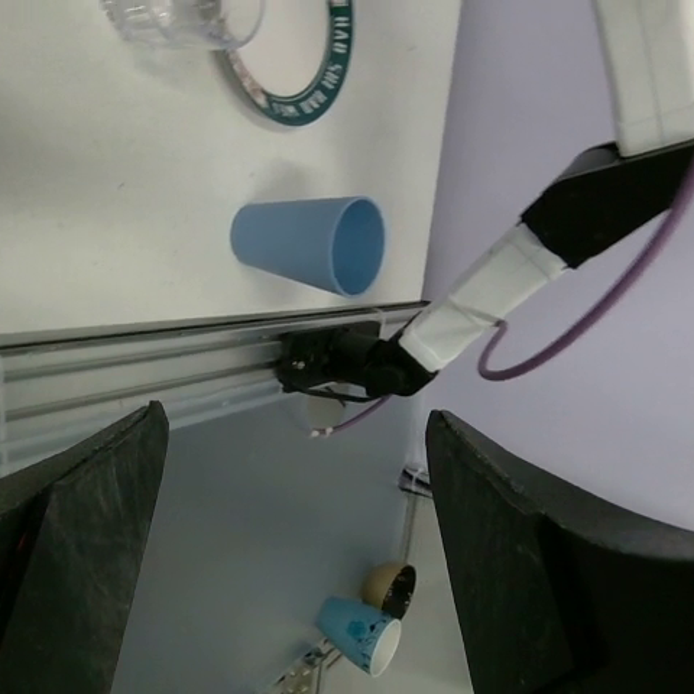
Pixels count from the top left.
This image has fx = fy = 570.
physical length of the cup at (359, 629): 11.5 cm
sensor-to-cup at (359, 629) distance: 78.4 cm
